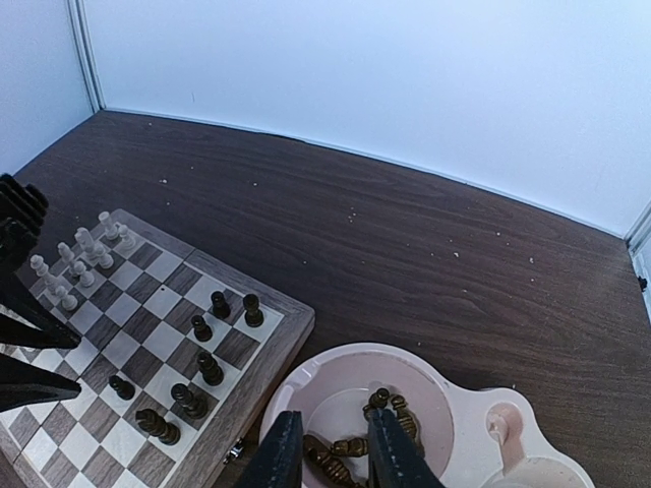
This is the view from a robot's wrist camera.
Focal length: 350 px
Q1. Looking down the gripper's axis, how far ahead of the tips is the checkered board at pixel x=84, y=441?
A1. 0.050 meters

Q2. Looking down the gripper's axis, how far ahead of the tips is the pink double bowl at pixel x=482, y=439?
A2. 0.067 meters

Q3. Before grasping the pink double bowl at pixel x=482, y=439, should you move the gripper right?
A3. yes

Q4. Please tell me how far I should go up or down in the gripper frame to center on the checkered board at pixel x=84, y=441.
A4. down: 0.137 meters

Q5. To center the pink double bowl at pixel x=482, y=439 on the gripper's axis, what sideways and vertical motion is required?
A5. right: 0.108 meters, down: 0.126 meters

